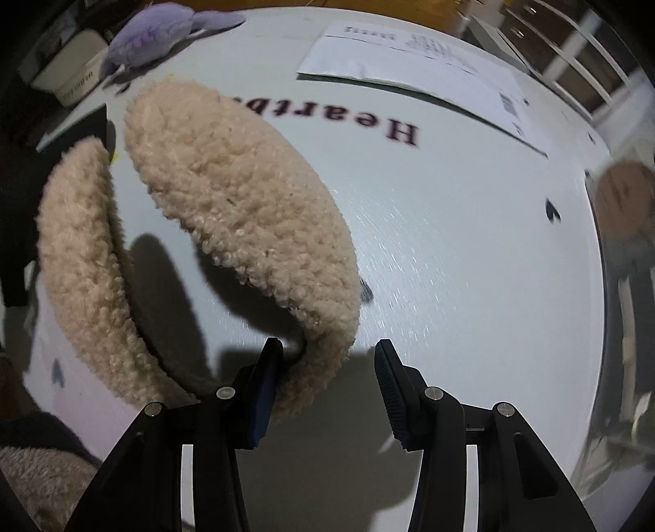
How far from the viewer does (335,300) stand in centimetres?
8.4

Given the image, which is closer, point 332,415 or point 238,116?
point 238,116

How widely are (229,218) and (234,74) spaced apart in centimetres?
25.3

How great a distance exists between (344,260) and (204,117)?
6.6 cm

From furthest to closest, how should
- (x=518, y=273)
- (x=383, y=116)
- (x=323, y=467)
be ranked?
(x=383, y=116) > (x=518, y=273) > (x=323, y=467)

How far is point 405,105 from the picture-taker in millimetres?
181

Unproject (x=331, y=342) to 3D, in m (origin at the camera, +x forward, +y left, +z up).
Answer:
(0.083, 0.000, -0.020)

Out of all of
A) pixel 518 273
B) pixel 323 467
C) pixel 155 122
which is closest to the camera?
pixel 155 122

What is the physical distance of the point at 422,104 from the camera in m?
0.182

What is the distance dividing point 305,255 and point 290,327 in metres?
0.075

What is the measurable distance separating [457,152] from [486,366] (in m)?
0.168

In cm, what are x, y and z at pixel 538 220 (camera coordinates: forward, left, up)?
(16.3, -18.5, 5.5)

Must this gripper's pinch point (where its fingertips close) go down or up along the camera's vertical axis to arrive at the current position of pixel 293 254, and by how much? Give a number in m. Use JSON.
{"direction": "up", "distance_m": 0.044}

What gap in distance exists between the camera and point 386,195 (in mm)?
160

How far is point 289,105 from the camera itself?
17.6cm

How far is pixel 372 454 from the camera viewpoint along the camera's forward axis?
126 mm

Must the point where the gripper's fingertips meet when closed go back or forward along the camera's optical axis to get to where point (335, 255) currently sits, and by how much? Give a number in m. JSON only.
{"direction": "back", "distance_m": 0.048}

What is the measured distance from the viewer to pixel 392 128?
0.568 feet

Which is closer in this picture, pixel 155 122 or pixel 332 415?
pixel 155 122

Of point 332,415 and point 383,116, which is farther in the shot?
point 383,116

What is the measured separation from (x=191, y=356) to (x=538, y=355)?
0.247 m

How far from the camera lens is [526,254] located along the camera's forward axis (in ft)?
0.512

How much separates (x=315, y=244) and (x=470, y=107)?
0.793 ft

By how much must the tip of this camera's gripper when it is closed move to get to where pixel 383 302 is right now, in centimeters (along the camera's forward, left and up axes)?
(1.6, -3.0, 2.4)

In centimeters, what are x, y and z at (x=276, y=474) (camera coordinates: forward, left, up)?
(12.1, 3.3, -12.0)

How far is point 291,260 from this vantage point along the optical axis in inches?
2.81

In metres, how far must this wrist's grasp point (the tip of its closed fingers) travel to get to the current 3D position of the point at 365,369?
0.025
